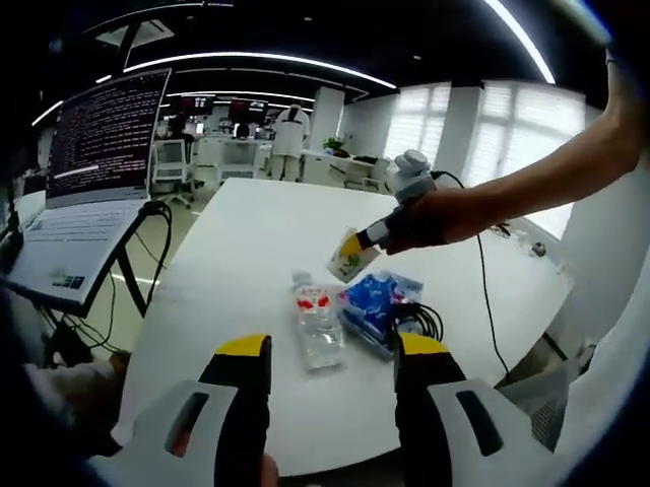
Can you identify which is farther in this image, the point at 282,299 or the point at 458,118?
the point at 458,118

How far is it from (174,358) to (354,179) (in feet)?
12.84

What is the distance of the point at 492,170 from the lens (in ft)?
7.17

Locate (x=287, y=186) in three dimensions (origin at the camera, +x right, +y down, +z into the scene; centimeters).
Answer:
(-23.5, -29.9, 109.7)

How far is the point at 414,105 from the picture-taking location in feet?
11.76

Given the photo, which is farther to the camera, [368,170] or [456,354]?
[368,170]

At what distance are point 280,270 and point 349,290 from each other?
152mm

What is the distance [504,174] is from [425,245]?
2.83 metres

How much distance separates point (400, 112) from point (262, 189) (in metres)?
4.50

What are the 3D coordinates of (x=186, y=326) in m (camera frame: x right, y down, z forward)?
(-0.220, 0.126, 0.251)

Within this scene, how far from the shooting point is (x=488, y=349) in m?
0.31

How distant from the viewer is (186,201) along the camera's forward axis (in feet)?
7.47

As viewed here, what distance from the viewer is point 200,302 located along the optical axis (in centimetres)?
30.0

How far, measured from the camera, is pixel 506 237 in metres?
1.28

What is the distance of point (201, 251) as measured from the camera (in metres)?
0.43

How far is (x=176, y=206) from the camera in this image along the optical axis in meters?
2.26

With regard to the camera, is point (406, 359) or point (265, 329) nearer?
point (406, 359)

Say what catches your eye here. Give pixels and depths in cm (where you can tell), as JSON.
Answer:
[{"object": "red label", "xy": [322, 302], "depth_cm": 29.6}, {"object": "blue plastic packet", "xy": [374, 301], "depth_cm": 34.9}, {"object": "laptop", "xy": [61, 254]}, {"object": "table", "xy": [274, 213], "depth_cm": 70.7}, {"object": "coiled black cable", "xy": [421, 320]}]
